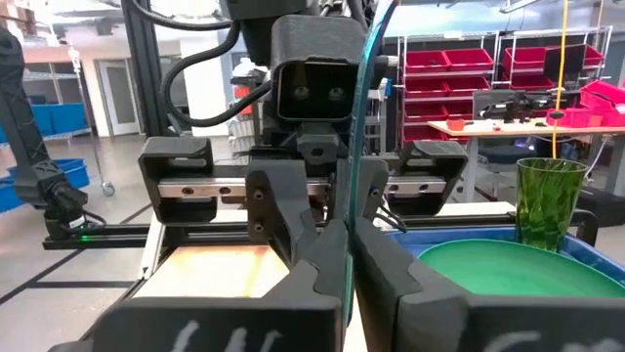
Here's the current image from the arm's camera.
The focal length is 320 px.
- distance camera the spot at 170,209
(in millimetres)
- 190 mm
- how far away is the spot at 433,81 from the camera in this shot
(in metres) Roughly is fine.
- 3.58 m
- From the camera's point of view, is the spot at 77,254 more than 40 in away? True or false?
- True
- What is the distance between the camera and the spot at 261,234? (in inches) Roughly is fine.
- 7 in
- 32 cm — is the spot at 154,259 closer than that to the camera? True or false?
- False
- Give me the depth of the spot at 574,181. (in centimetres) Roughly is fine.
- 46 cm
